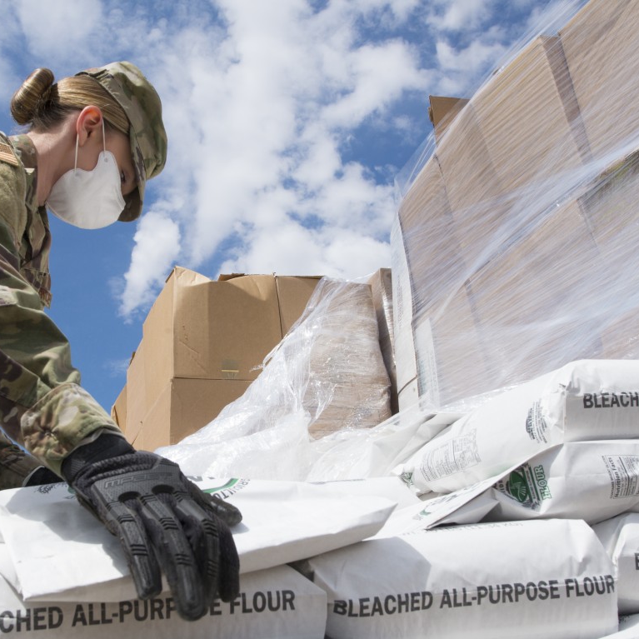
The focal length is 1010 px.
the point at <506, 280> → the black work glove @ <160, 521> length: 4.0 feet
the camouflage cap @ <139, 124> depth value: 4.5 feet
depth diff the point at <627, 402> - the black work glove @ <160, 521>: 1.6 feet
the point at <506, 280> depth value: 6.0 feet
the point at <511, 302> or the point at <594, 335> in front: The point at <594, 335>
